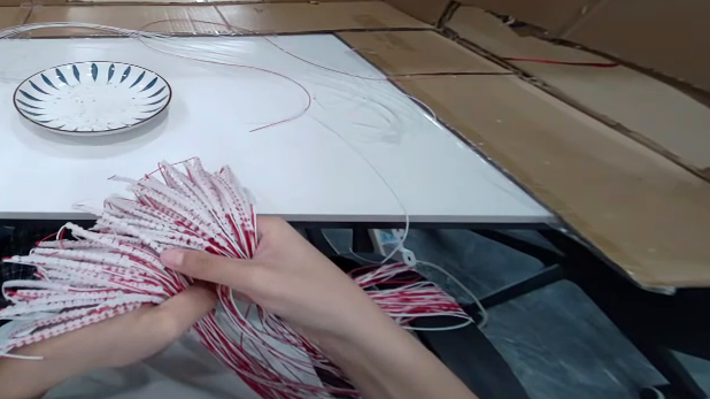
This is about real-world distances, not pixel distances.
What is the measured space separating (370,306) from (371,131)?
0.933ft

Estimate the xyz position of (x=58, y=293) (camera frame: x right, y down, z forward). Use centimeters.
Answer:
(-15.1, 8.1, 17.9)

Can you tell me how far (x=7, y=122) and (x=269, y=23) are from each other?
1.671 ft

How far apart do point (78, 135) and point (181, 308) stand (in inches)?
9.72

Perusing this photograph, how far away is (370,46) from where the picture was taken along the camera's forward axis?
2.097 feet

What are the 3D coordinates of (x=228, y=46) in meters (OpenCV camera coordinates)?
(-0.153, -0.305, 0.530)

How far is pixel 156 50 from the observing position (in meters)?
0.461

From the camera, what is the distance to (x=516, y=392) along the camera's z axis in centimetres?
45.8

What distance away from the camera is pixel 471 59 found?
67.6 centimetres

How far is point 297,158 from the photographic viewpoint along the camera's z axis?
15.84 inches

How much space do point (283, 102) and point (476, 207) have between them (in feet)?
0.727

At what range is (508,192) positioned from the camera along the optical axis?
0.458m

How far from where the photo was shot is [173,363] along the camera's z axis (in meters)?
0.294

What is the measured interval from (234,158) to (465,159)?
0.226 metres

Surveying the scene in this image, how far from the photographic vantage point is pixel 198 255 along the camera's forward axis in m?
0.214

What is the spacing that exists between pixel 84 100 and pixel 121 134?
84mm

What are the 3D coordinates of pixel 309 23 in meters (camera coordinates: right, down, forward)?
(-0.043, -0.398, 0.650)

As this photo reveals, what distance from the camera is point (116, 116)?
332 millimetres
